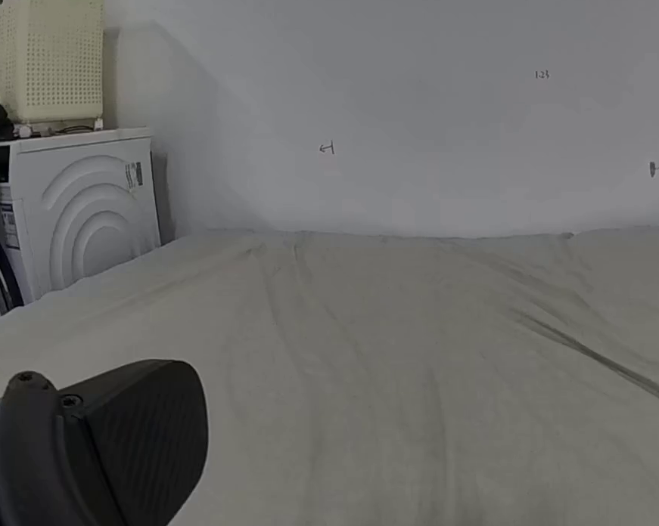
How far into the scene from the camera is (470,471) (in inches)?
15.28

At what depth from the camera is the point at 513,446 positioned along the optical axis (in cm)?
40.6

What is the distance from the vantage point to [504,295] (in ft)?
2.40

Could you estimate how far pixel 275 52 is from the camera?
4.036ft

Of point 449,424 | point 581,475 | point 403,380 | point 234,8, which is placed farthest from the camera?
point 234,8

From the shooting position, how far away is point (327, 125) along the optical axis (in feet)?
4.09

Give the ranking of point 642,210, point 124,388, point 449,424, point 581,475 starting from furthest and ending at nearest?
point 642,210 → point 449,424 → point 581,475 → point 124,388

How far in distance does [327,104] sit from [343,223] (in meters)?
0.36

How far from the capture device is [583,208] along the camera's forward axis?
1.07 m

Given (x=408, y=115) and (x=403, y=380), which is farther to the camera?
(x=408, y=115)

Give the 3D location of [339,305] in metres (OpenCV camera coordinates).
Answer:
(0.016, 0.077, 0.786)

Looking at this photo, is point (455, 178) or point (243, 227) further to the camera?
point (243, 227)

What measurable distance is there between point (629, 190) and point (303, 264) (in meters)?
0.93

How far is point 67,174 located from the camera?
1.03m

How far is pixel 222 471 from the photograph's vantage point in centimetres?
42.7

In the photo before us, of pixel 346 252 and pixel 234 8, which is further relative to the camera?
pixel 234 8

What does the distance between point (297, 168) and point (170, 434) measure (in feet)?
4.21

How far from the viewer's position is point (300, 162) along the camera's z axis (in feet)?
4.31

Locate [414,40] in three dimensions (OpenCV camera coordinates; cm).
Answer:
(22.2, -62.4, 108.2)

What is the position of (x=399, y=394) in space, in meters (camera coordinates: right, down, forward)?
(0.080, 0.165, 0.525)

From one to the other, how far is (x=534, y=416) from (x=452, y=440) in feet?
0.32

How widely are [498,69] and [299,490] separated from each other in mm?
1098

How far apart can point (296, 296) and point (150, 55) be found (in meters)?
1.13
